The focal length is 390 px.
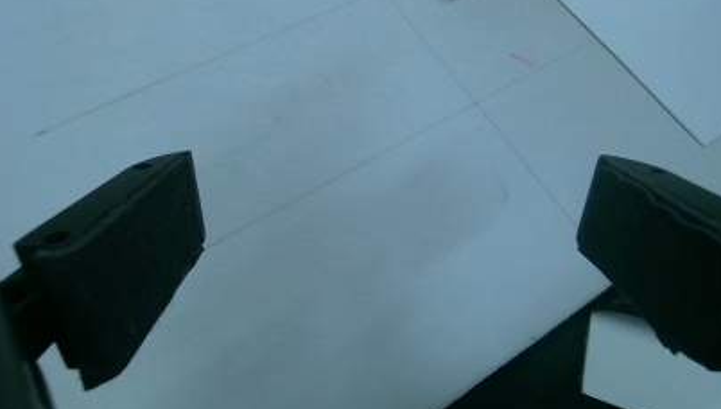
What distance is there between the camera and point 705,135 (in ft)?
0.66

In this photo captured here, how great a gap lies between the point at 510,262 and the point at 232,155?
0.14 m

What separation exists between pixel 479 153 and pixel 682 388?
0.425ft

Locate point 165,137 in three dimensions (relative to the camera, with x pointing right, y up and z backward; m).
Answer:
(-0.092, 0.032, -0.184)

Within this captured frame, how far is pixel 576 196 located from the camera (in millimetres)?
185

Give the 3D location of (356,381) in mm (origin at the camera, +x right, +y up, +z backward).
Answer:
(-2, -69, -151)

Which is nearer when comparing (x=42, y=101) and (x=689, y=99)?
(x=42, y=101)

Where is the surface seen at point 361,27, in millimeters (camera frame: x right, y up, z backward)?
(0, 98, -215)

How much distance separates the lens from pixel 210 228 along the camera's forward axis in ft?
0.56

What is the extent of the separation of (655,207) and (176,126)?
18.8 cm

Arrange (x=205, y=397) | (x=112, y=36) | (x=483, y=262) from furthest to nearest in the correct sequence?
(x=112, y=36) → (x=483, y=262) → (x=205, y=397)

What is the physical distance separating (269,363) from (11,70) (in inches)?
7.52

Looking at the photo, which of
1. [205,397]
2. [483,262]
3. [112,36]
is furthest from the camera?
[112,36]

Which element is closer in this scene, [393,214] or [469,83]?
[393,214]

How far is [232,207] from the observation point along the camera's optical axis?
173 mm

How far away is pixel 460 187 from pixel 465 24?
10.2 cm

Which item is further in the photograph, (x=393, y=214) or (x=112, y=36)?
(x=112, y=36)

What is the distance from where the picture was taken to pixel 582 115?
202 mm

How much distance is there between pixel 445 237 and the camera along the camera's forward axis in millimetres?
174

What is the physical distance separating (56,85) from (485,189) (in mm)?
215

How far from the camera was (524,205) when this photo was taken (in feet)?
0.60

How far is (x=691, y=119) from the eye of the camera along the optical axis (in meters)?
0.20

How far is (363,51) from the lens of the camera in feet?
0.69
